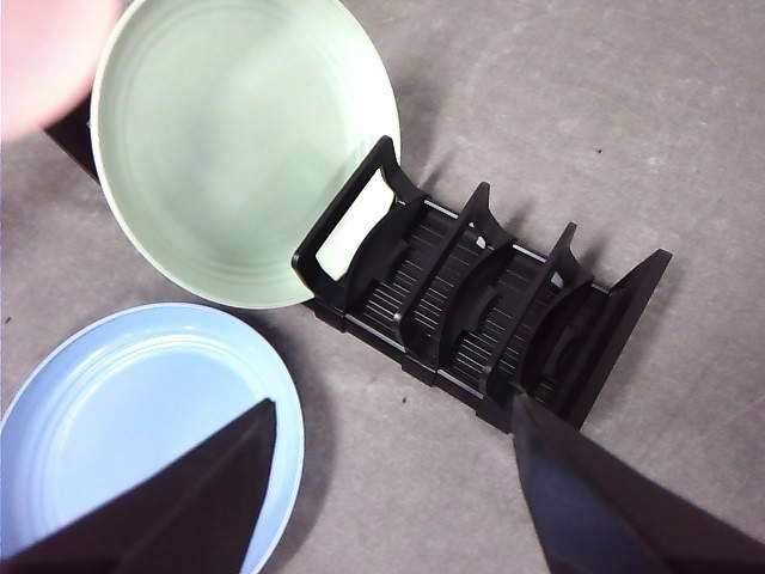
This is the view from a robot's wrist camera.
Check the distance from my fingertips to the black rack at (490, 319). Give it in centimetres. Return JSON.
Answer:
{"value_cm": 24.4}
Side offset from my fingertips to the pale green plate at (240, 108), in centimetres? Return JSON. Use signs: + is right.
Answer:
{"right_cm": -9.3}
right shift needed to reach the blue plate at (147, 382)? Return JSON.
Answer:
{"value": false}
Estimate the vertical offset, in the end effector's frame, from the end-effector axis to the pale green plate at (240, 108). Give it in centimetres. Return JSON. Count up as positive.
Answer:
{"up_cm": 5.3}
